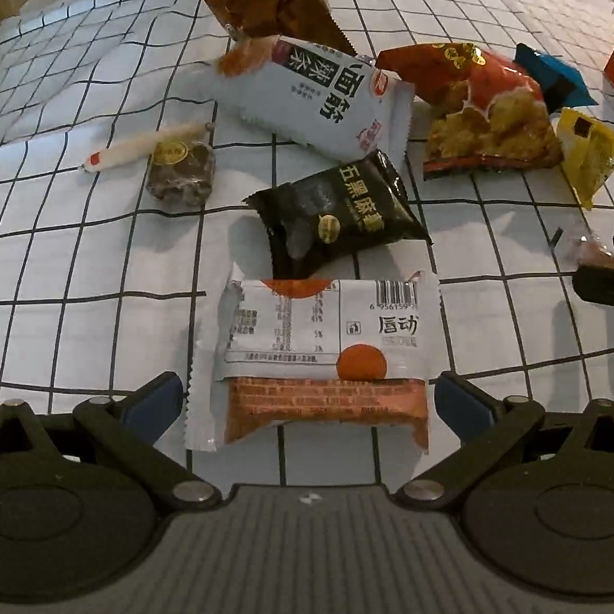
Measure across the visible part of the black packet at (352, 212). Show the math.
Physical size: about 6.8 cm
Endpoints: (269, 242), (406, 194)
Size in pixels = sqrt((406 - 269)^2 + (242 - 194)^2) = 145 px
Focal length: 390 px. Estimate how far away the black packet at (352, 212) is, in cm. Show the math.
Distance = focal length * physical size / size in pixels = 390 * 6.8 / 145 = 18.3 cm
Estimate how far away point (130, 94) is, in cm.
24.8
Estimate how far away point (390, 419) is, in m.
0.132
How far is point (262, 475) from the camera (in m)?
0.147
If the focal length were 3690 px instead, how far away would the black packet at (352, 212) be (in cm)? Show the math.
Distance = focal length * physical size / size in pixels = 3690 * 6.8 / 145 = 173.0 cm
